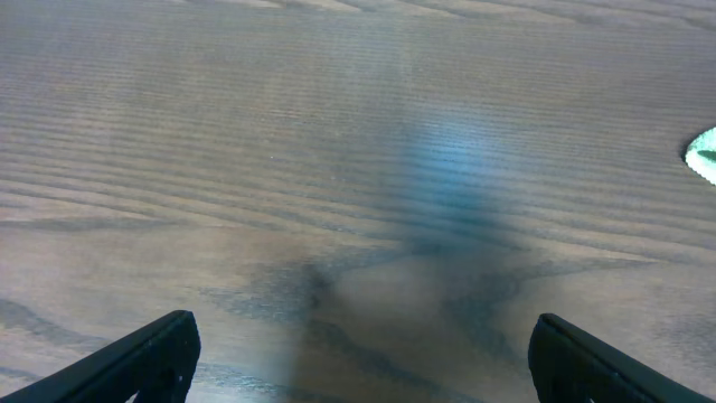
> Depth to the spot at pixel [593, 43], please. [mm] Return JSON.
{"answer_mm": 253}
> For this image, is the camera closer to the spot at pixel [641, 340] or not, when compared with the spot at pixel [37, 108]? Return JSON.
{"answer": true}
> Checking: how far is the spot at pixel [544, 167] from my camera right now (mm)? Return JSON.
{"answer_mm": 209}
